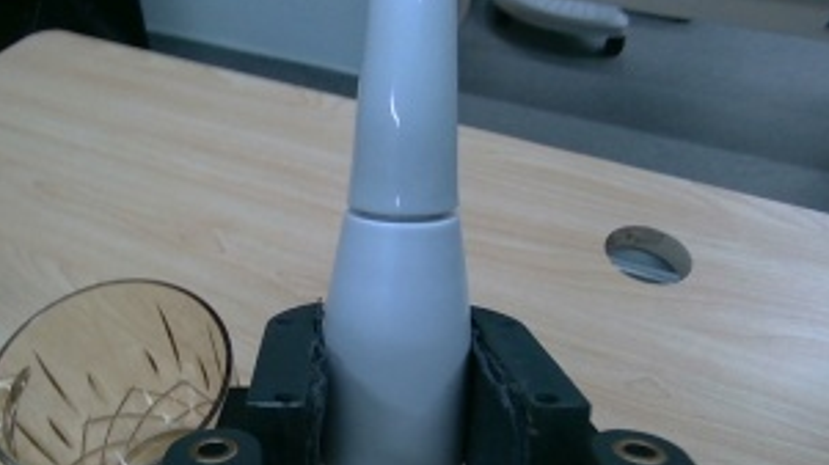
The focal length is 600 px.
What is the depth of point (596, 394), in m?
0.294
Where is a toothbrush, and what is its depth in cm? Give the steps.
Position in the image: (397, 389)
Edge pixels: (323, 315), (469, 318)
Span in pixels = √((469 - 323)² + (318 - 315)²) = 146 px
Actual span ≈ 2.1 cm
Distance = focal length × actual span / span in pixels = 600 × 2.1 / 146 = 8.6 cm
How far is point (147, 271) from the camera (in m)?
0.352
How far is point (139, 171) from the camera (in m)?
0.410
